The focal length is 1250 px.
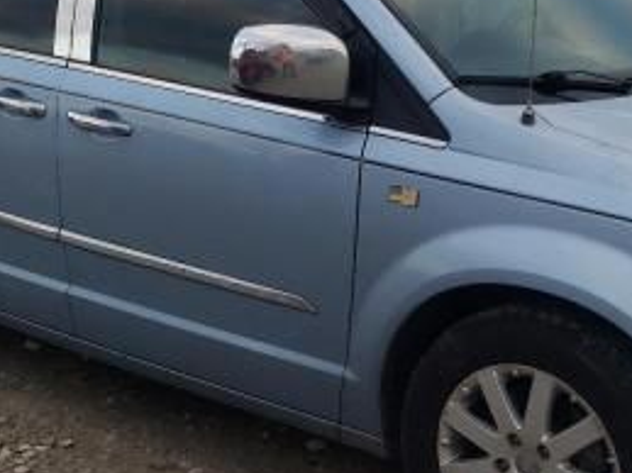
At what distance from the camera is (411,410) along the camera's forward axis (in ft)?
10.0

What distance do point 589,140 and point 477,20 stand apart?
654 mm

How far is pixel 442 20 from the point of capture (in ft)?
10.7

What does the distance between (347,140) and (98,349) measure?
125 centimetres

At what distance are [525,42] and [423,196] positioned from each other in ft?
2.06

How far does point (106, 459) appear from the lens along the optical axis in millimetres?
3914

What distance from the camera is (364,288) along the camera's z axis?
10.2ft

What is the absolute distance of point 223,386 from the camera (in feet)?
11.7

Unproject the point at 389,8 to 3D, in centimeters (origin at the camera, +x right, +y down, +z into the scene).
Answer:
(19, -58, 318)

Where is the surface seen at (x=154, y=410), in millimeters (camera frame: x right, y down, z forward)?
(-539, 589, 4267)

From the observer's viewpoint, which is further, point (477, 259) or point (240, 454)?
point (240, 454)

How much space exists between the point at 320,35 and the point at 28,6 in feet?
4.36

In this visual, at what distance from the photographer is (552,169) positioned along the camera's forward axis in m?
2.79

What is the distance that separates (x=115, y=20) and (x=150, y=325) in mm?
893

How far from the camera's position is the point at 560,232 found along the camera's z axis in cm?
274

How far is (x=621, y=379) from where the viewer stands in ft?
8.66

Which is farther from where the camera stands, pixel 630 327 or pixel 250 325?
pixel 250 325

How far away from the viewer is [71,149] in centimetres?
376

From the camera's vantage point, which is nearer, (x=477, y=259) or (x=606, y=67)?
(x=477, y=259)

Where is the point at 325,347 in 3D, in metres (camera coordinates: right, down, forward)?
(0.03, 0.29, 3.25)

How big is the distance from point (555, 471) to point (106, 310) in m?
1.57
